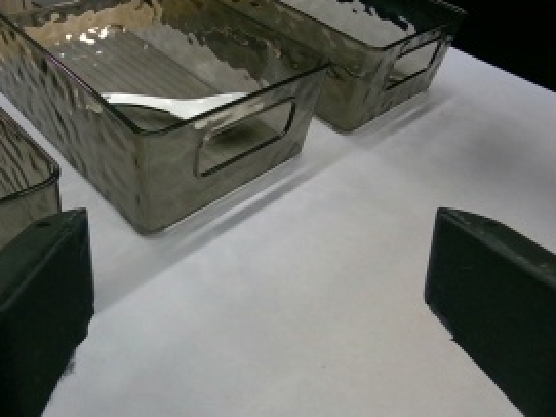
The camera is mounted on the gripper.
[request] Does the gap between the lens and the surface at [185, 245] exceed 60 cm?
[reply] no
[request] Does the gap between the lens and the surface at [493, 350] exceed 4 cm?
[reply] yes
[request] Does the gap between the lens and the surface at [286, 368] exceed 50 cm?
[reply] no
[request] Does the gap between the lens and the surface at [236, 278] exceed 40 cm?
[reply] no
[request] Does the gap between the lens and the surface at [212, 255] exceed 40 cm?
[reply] no
